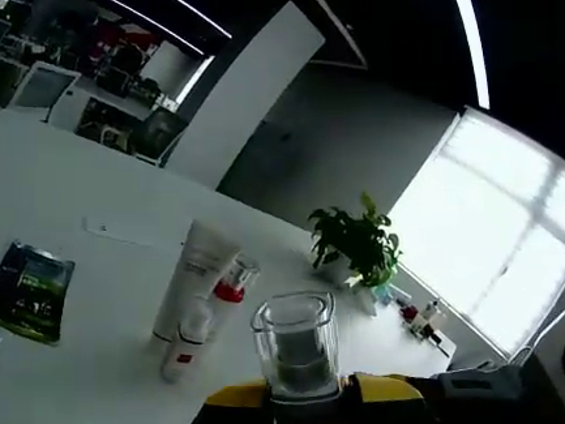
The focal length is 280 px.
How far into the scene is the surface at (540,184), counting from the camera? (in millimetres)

1615

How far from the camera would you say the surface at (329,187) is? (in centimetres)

299.0

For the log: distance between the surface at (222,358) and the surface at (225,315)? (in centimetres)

10.6

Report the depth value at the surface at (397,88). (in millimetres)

2849

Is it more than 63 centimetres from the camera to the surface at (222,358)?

no

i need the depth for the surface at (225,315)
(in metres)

0.308

